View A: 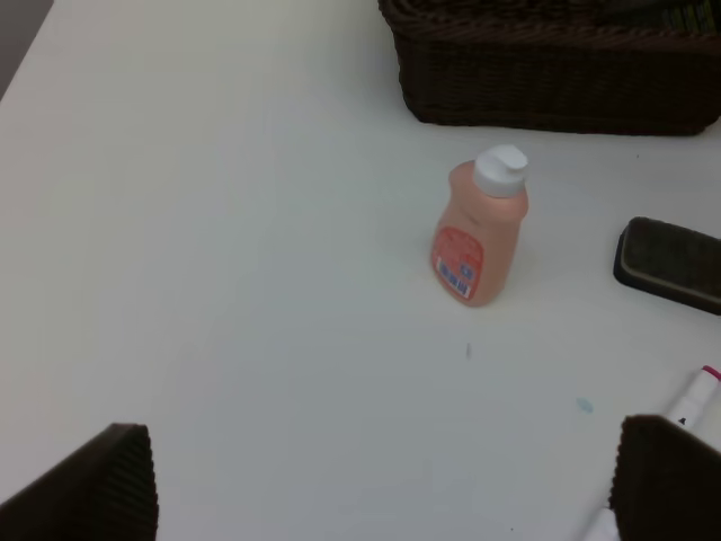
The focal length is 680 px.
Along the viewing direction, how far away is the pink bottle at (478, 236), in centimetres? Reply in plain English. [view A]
I'd say 38.2 centimeters.
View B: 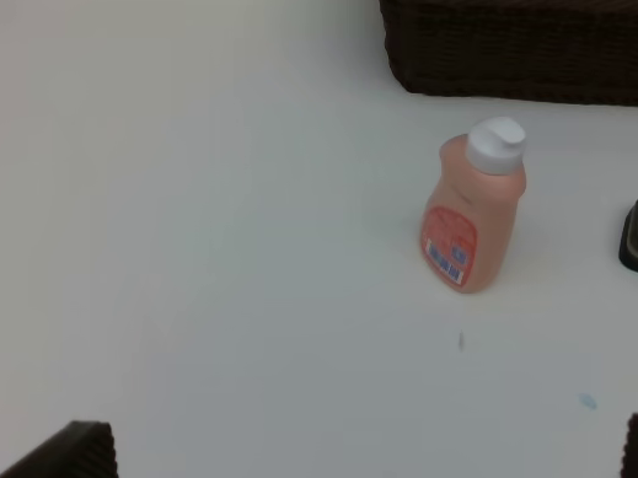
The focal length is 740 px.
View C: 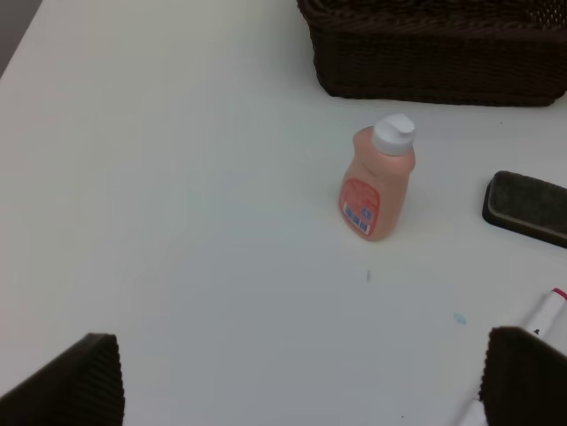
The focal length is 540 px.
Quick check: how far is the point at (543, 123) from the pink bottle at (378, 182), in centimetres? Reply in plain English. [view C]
Somewhere around 24.7 centimeters.
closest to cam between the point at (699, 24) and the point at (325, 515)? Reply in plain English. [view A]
The point at (325, 515).
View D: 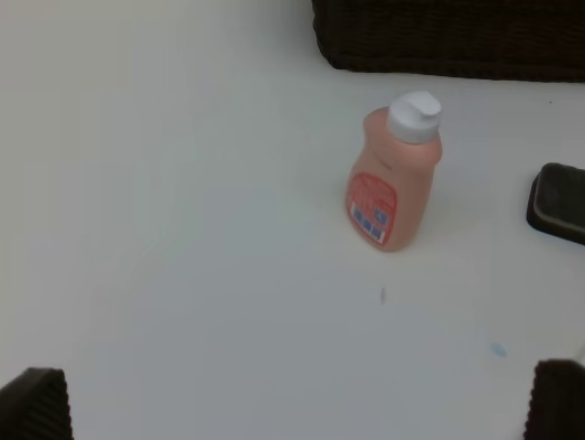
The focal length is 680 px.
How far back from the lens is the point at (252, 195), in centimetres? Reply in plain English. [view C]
Around 44.4 centimeters.
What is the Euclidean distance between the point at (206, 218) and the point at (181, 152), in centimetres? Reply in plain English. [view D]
Just about 5.7 centimeters.
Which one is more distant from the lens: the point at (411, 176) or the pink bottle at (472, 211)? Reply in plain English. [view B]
I'd go with the point at (411, 176).
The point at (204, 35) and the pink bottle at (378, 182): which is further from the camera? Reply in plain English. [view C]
The point at (204, 35) lies farther out.
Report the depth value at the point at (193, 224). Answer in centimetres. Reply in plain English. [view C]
Roughly 42.3 centimeters.
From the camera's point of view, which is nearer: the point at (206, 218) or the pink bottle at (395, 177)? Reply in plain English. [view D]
Closer: the pink bottle at (395, 177)
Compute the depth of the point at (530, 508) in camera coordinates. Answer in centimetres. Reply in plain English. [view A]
Roughly 36.3 centimeters.
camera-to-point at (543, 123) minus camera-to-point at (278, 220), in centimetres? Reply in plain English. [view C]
Just about 8.7 centimeters.
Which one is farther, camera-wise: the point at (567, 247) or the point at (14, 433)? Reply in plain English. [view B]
The farther one is the point at (567, 247).
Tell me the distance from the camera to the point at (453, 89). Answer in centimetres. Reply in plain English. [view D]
51.9 centimeters or so.
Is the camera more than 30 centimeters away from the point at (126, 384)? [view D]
yep
